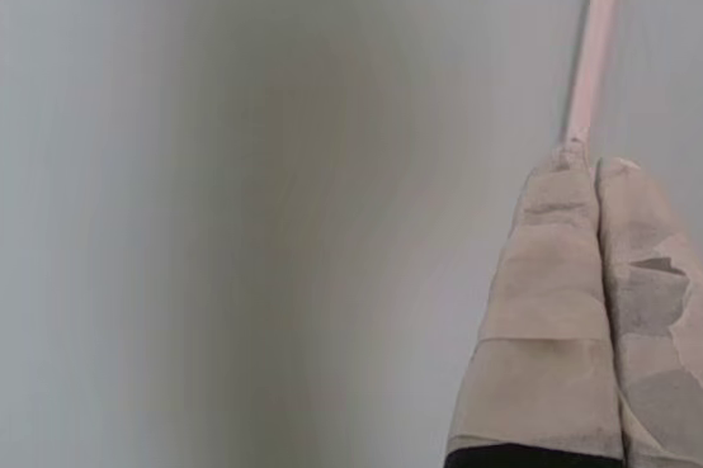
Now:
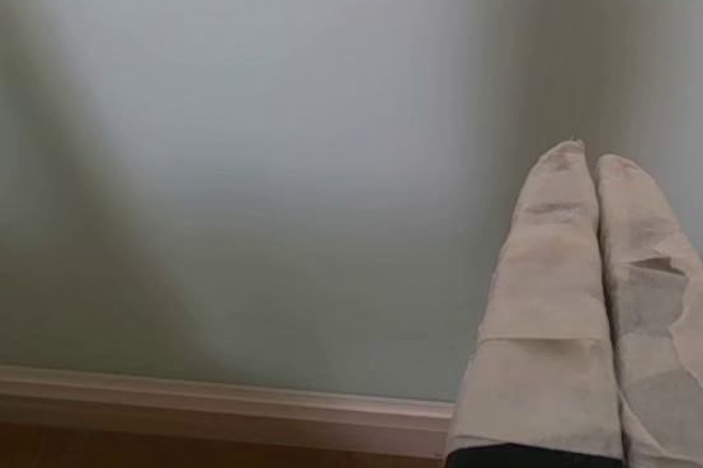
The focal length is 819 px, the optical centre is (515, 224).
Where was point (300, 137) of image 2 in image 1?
out of view
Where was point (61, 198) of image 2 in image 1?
out of view
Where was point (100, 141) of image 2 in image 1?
out of view
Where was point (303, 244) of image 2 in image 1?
out of view
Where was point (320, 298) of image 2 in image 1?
out of view
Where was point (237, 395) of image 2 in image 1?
out of view
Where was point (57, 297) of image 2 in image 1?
out of view
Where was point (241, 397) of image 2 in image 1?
out of view
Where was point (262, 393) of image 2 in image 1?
out of view
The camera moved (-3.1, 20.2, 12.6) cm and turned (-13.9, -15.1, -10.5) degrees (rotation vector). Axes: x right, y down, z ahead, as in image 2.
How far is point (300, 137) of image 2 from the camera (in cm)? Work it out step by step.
In image 1: out of view, so can't triangulate
Estimated depth: about 54.2 cm
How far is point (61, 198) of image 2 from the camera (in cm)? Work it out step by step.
In image 1: out of view, so can't triangulate
Estimated depth: about 59.9 cm
